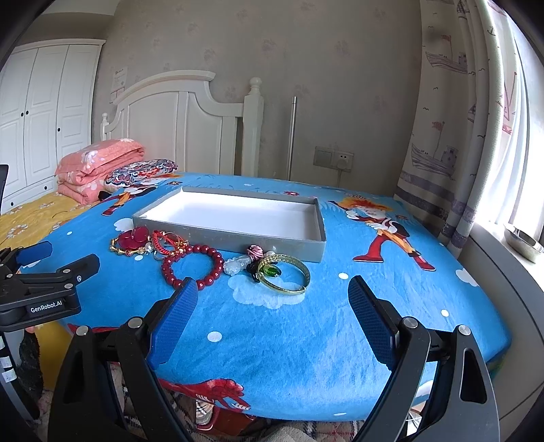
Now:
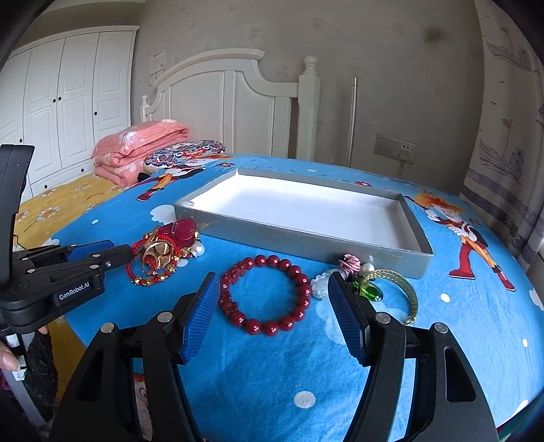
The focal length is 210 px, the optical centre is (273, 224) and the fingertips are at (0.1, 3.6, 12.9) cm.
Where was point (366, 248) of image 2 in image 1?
[272, 240]
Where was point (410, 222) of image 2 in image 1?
[318, 220]
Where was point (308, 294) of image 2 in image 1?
[222, 272]
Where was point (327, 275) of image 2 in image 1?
[235, 259]
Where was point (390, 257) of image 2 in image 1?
[292, 246]
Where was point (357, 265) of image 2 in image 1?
[259, 252]
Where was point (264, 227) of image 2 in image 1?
[199, 230]
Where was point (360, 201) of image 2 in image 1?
[282, 207]
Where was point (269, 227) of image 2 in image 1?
[203, 229]
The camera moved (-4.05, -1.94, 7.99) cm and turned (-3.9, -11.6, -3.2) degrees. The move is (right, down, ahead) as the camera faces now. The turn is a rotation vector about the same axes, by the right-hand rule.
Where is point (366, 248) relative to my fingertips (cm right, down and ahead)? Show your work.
Match in image 1: (272, 240)
Lens distortion: too large to triangulate
Estimated depth ≈ 17.7 cm
Right of the camera ≈ 8.4 cm
Down from the camera ≈ 2.1 cm
Offset = (right, down, depth) - fingertips = (8.4, 2.1, 17.7) - (0.1, 3.6, 12.9) = (8.3, -1.5, 4.8) cm
Between the fingers? no
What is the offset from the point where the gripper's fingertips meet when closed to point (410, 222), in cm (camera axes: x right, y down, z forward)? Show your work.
Match in image 1: (318, 220)
Lens distortion: too large to triangulate
Estimated depth ≈ 23.8 cm
Right of the camera ≈ 18.2 cm
Down from the camera ≈ -0.3 cm
Offset = (right, down, depth) - fingertips = (18.2, -0.3, 23.8) - (0.1, 3.6, 12.9) = (18.1, -3.9, 10.9) cm
Between the fingers? no
